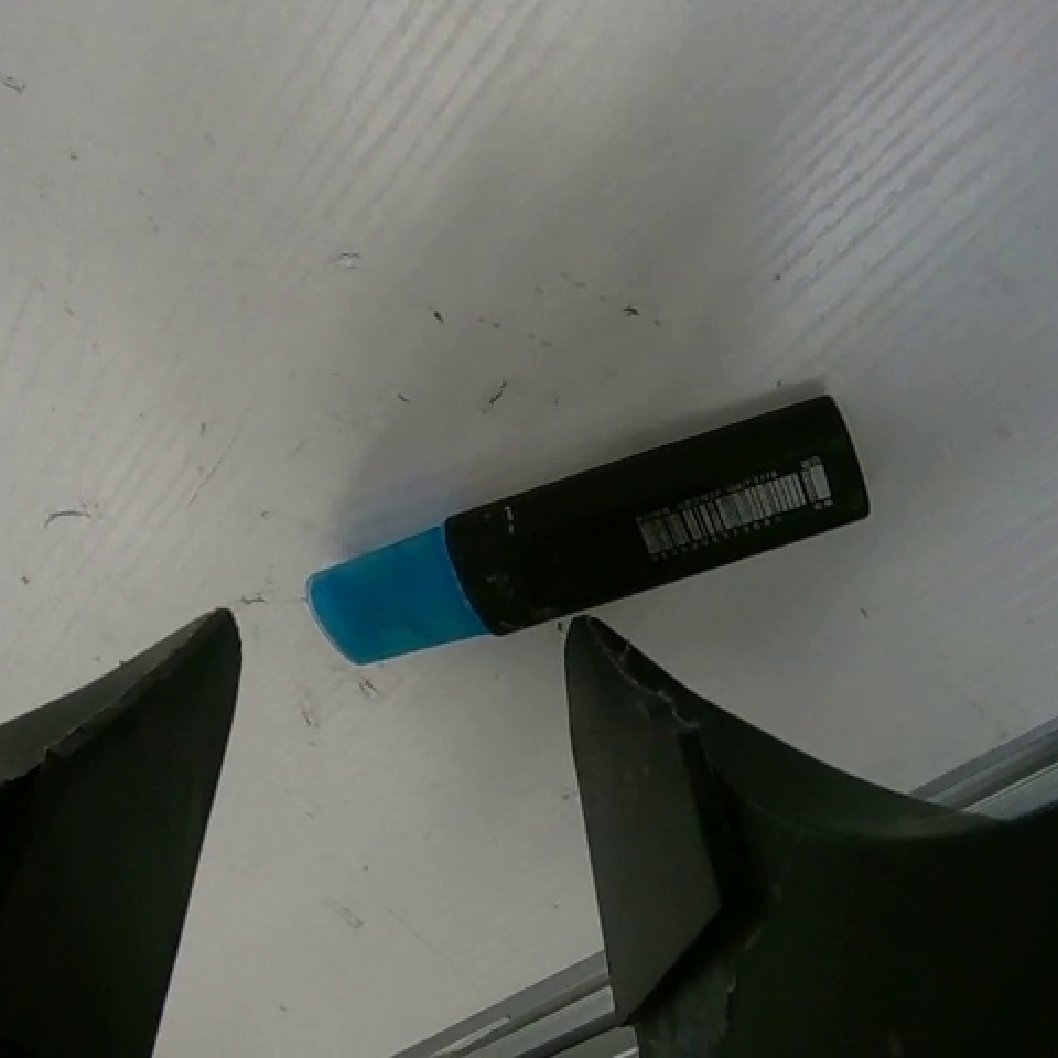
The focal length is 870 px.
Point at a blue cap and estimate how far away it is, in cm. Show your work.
Location: (395, 600)
Edge pixels: (374, 552), (411, 652)
Span in the image = sqrt((411 - 374)^2 + (652 - 552)^2) = 107 px
Physical span ≈ 2.2 cm
Distance = focal length * physical span / span in the image = 870 * 2.2 / 107 = 17.9 cm
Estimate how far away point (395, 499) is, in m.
0.18
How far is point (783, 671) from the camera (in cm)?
18.3
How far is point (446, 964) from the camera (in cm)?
26.4
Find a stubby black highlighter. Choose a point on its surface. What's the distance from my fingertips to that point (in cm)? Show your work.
Where the fingertips would meet: at (400, 638), depth ≈ 14.9 cm
Stubby black highlighter: at (684, 508), depth ≈ 15.3 cm
Ahead = object depth - fingertip depth = 15.3 - 14.9 = 0.4 cm
Right of the fingertips ≈ 5.0 cm
Down from the fingertips ≈ -2.3 cm
Total distance = sqrt(ahead^2 + right^2 + down^2) = sqrt(0.4^2 + 5.0^2 + (-2.3)^2) = 5.5 cm
